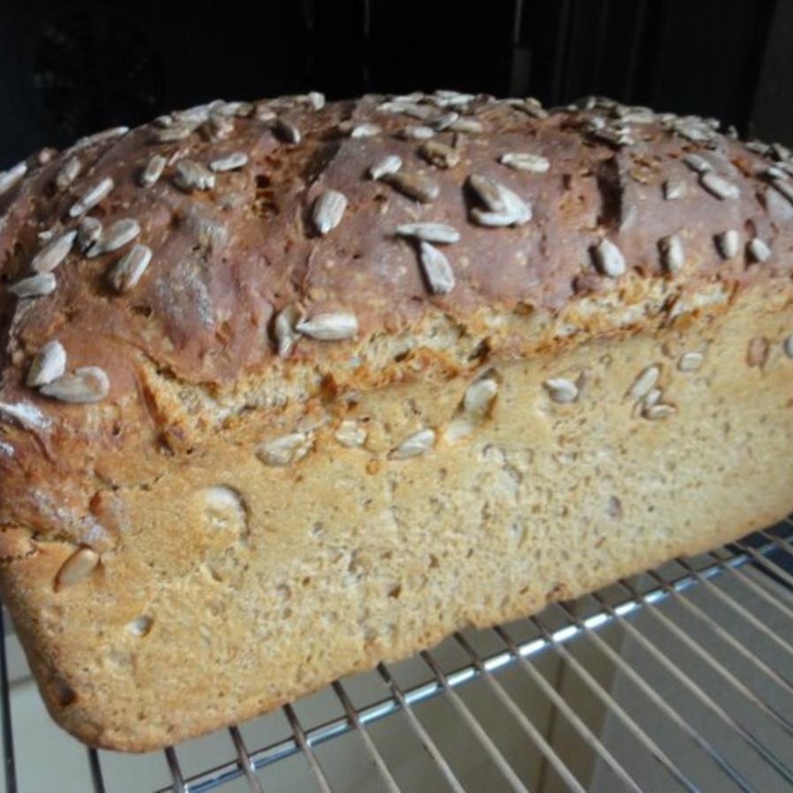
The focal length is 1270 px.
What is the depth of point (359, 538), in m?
0.271
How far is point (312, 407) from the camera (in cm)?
24.8
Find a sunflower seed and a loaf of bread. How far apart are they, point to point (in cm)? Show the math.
Sunflower seed: pixel (78, 386), depth ≈ 22.9 cm
Loaf of bread: pixel (374, 380), depth ≈ 25.1 cm
Offset across the image ≈ 5.3 cm
Depth offset = 25.1 - 22.9 = 2.2 cm
Total distance = √(offset across the image² + depth offset²) = √(5.3² + 2.2²) = 5.7 cm
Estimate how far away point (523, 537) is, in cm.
29.7
